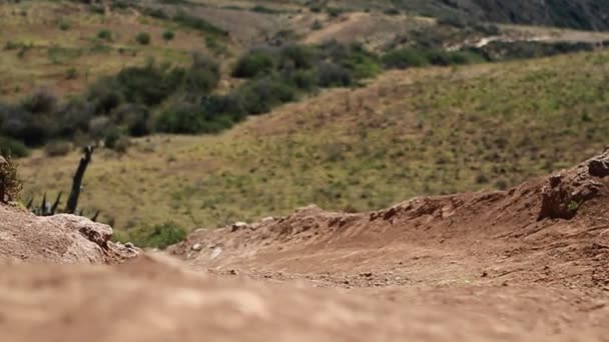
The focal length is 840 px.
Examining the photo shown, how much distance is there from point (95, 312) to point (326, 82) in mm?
41627

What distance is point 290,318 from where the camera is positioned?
3.38 metres

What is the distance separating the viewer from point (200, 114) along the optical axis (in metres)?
36.3

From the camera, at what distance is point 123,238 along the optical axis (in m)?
17.8

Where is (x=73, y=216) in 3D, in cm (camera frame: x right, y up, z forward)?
(-265, -52, 959)

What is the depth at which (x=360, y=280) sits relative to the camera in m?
9.02

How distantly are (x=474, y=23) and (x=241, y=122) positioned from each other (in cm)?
3722

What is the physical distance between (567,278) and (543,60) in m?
39.1

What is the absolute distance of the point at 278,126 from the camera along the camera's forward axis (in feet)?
114

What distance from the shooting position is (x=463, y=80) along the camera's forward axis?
40.3 meters

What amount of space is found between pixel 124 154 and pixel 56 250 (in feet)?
73.9

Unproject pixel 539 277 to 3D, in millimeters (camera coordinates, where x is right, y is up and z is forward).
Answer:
(2184, -992, 7777)

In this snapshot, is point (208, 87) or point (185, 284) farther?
point (208, 87)

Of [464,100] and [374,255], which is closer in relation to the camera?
[374,255]

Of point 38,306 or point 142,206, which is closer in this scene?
point 38,306

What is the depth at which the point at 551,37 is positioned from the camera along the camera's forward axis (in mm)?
64375

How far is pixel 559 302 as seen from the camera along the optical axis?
605 centimetres

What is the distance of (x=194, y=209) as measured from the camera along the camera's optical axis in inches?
878

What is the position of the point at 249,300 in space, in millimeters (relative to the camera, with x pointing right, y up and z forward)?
(-224, -531, 3426)

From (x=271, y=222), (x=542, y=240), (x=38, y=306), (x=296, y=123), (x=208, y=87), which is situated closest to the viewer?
(x=38, y=306)

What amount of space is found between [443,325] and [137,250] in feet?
23.4

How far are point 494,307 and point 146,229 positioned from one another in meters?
14.4

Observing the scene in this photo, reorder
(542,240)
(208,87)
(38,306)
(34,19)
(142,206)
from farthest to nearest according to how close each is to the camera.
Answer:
(34,19) > (208,87) > (142,206) > (542,240) > (38,306)
